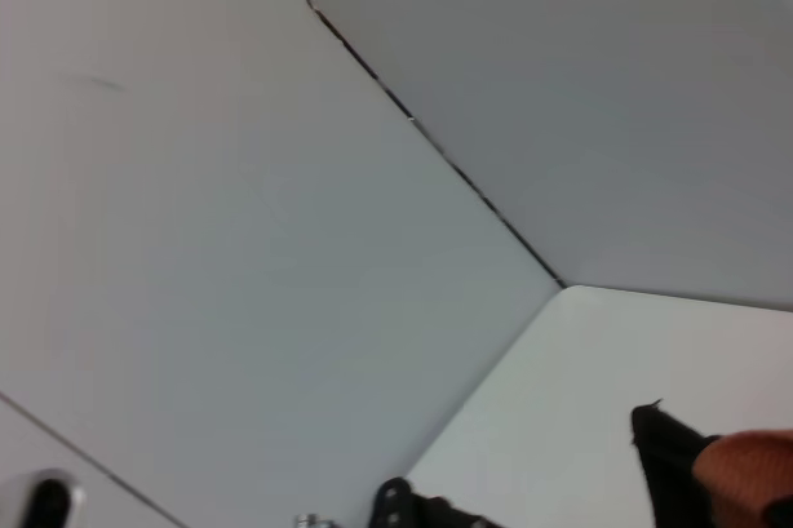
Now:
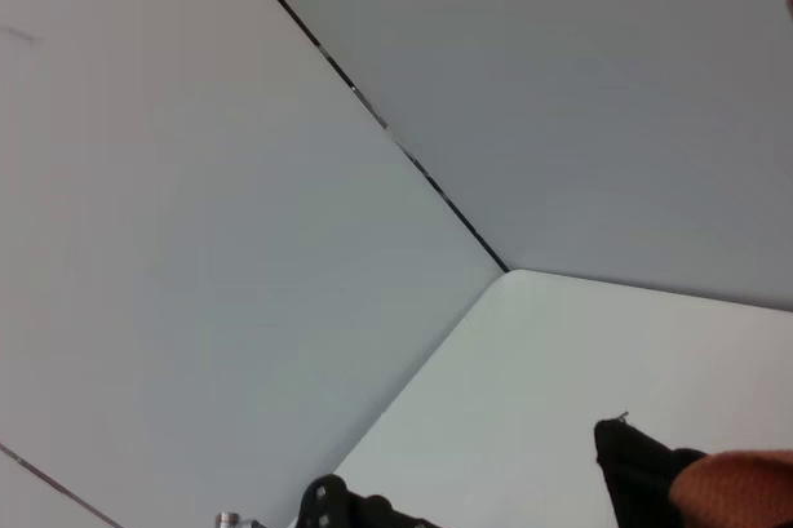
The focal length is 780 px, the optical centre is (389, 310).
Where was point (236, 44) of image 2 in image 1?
[300, 82]
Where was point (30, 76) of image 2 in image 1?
[115, 121]
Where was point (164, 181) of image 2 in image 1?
[236, 212]
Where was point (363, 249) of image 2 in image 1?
[423, 270]
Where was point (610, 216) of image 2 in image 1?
[662, 230]
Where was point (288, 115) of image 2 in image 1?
[349, 146]
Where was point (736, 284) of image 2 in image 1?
[791, 293]
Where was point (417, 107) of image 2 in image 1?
[472, 133]
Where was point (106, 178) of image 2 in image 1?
[184, 212]
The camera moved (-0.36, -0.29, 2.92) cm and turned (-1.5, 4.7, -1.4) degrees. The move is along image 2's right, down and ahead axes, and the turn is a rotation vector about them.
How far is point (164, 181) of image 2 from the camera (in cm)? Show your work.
Same point in image 1: (236, 212)
Lens distortion: small
Corrected for the turn = (236, 212) rotated by (1.5, -4.7, 1.4) degrees = (170, 184)
Shift in x = 170 − 164 = 6 px, too small to triangulate
Depth by eye ≈ 63.0 cm
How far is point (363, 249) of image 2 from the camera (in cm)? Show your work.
Same point in image 1: (423, 270)
Lens distortion: small
Corrected for the turn = (423, 270) rotated by (1.5, -4.7, 1.4) degrees = (360, 250)
Shift in x = 360 − 363 = -3 px, too small to triangulate
Depth by eye ≈ 72.6 cm
